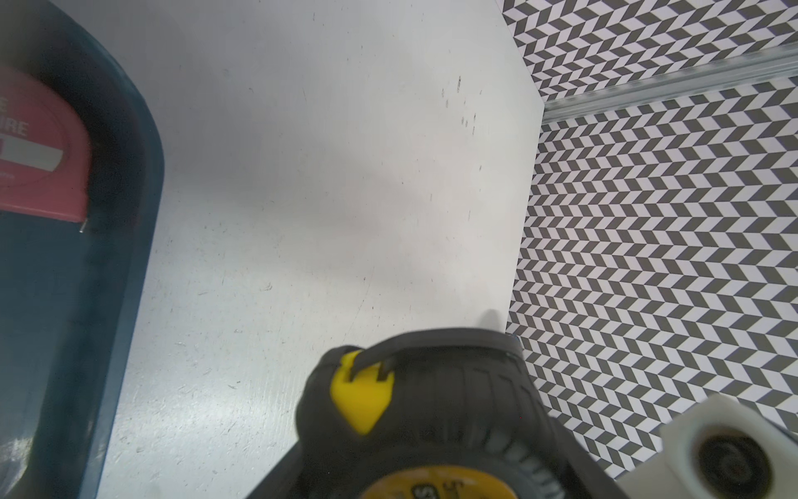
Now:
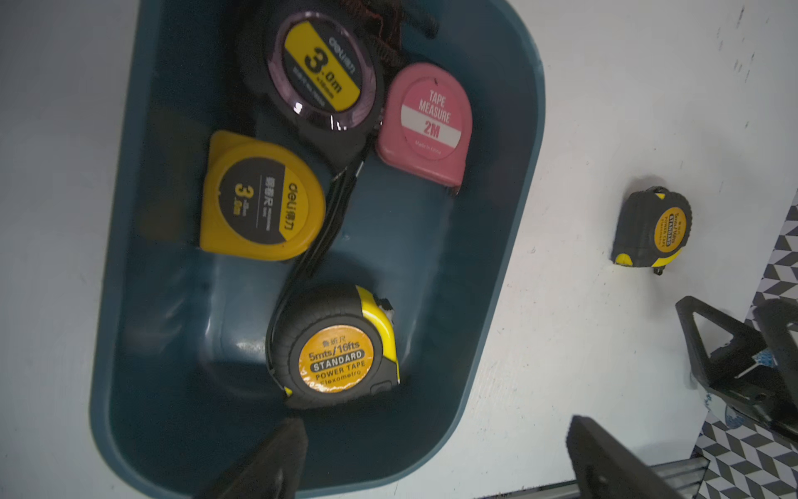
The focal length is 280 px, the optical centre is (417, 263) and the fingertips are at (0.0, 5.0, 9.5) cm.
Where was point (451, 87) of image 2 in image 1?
[23, 88]
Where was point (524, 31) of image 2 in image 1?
[83, 37]
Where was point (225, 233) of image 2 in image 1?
out of view
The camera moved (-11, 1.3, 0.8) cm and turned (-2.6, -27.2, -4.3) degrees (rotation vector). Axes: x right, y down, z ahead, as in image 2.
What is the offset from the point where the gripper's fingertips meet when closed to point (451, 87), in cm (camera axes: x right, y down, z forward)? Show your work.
In image 1: (23, 88)
Lens distortion: small
Corrected for the turn = (23, 88) rotated by (2.6, 27.2, 4.3) degrees = (276, 119)
Shift in x = 276 - 451 = -175 px
Pixels from centre = 276 - 417 = -141 px
Depth = (focal length × move right - pixels from centre × move ahead) / shift = (280 × (-11) - (-141) × 0.8) / (-175) = (-3080 - (-112.8)) / (-175) = -2967.2 / (-175) = 17.0 cm
Right of the camera ≈ 2.0 cm
Down from the camera ≈ -10.1 cm
Offset = (right, down, depth) - fingertips = (2.0, -10.1, 17.0) - (0.0, 5.0, 9.5) = (2.0, -15.1, 7.5) cm
Is that point where the fingertips would close? no
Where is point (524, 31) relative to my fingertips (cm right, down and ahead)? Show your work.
In image 1: (83, 37)
Lens distortion: small
Corrected for the turn = (83, 37) rotated by (2.6, 27.2, 4.3) degrees = (306, 75)
Shift in x = 306 - 524 = -218 px
Pixels from centre = 306 - 417 = -111 px
Depth = (focal length × move right - pixels from centre × move ahead) / shift = (280 × (-11) - (-111) × 0.8) / (-218) = (-3080 - (-88.8)) / (-218) = -2991.2 / (-218) = 13.7 cm
Right of the camera ≈ 5.2 cm
Down from the camera ≈ -10.7 cm
Offset = (right, down, depth) - fingertips = (5.2, -10.7, 13.7) - (0.0, 5.0, 9.5) = (5.2, -15.7, 4.2) cm
Is that point where the fingertips would close? no
